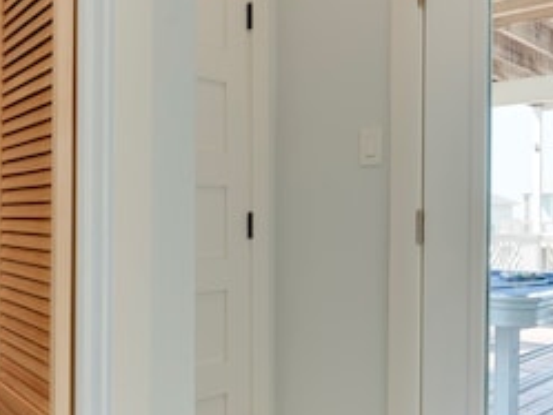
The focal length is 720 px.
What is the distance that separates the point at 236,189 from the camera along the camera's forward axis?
265 centimetres

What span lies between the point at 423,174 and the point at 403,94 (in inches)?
10.7

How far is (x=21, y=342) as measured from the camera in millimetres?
1344

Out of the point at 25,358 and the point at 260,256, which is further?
the point at 260,256

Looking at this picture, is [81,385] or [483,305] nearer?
[81,385]

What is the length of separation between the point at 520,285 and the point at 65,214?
1.65m

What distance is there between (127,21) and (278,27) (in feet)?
5.44

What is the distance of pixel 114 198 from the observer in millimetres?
1195

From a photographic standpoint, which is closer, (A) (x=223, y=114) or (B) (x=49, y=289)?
(B) (x=49, y=289)

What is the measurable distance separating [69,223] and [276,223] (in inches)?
63.8

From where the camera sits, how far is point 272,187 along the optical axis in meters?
2.78

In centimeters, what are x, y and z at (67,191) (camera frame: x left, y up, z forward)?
(36, 3, 121)

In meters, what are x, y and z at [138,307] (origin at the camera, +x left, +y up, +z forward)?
(0.24, -0.17, 1.22)

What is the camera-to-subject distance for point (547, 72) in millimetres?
2407

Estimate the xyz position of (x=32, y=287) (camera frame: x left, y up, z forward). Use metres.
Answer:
(0.46, -0.15, 1.31)

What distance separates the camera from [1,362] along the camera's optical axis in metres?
1.42

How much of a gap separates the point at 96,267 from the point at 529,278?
1.63m

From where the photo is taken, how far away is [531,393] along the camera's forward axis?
2.37m

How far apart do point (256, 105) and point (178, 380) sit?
159cm

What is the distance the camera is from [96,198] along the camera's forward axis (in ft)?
3.92

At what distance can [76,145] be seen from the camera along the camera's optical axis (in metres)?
1.22
